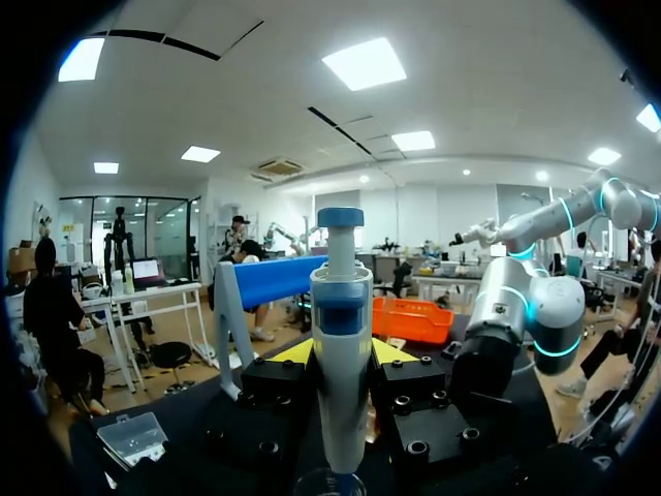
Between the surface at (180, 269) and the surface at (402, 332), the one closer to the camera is the surface at (402, 332).
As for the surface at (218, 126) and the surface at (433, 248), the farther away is the surface at (433, 248).
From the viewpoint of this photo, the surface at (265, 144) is 3.0m away.
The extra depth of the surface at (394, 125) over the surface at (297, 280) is 2.1m.
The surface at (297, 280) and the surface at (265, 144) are 3.4m apart.
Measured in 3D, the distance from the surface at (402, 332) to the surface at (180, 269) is 6.0m.
